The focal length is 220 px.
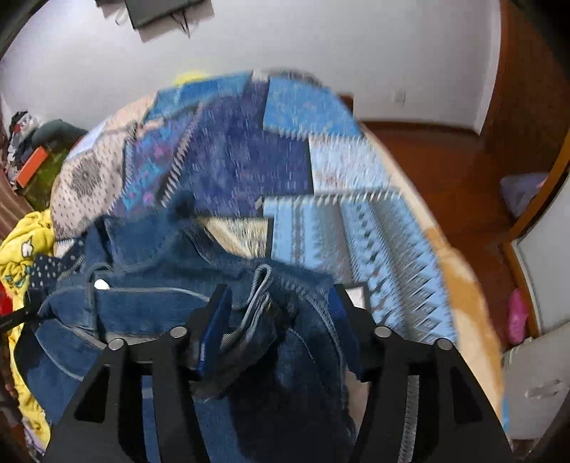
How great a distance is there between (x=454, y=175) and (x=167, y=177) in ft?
4.615

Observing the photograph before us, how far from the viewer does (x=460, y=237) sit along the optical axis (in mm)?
750

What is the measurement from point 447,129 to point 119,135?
2.020m

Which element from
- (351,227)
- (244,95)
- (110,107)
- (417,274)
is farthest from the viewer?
(110,107)

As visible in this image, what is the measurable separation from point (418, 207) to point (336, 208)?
11.8cm

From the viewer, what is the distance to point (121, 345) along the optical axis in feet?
0.195

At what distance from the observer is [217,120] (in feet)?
1.099

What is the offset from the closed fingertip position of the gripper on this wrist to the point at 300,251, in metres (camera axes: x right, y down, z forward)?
(0.023, -0.020, 0.106)

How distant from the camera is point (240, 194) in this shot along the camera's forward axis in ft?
1.001

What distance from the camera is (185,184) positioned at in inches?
11.68

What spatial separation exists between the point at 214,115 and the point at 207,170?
116 mm

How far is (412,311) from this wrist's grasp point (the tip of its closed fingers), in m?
0.128

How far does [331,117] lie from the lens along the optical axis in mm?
410

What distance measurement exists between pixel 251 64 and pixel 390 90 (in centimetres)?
86.3

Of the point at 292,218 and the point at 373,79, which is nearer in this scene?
the point at 292,218

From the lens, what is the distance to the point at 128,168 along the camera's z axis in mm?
385

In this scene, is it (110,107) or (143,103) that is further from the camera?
(110,107)

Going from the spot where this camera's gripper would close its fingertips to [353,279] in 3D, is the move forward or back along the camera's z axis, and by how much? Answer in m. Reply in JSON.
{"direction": "forward", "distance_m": 0.069}

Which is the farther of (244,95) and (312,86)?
(312,86)

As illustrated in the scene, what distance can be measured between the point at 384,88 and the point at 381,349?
1.501m

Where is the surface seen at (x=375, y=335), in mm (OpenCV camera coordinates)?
(37, 37, 70)

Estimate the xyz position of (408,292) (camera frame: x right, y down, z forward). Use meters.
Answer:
(0.121, 0.052, 0.174)

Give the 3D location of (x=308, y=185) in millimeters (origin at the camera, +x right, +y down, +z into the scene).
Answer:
(45, -72, 307)

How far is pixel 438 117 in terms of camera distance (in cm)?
114.3

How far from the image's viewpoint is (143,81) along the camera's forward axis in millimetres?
863

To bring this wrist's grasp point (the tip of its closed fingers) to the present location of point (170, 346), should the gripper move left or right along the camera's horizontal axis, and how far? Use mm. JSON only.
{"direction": "left", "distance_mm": 39}

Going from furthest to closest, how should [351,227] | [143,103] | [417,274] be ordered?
[143,103] > [351,227] > [417,274]
